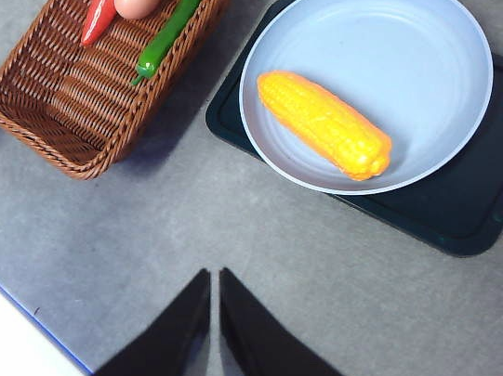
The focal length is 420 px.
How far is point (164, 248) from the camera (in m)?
0.399
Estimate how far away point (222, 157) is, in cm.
40.4
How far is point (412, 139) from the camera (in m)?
0.344
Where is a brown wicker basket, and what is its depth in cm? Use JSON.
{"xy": [47, 97], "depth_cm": 49.4}
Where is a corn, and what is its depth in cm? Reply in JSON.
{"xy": [324, 123], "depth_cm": 33.1}
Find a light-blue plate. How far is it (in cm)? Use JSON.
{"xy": [429, 22], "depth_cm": 35.7}
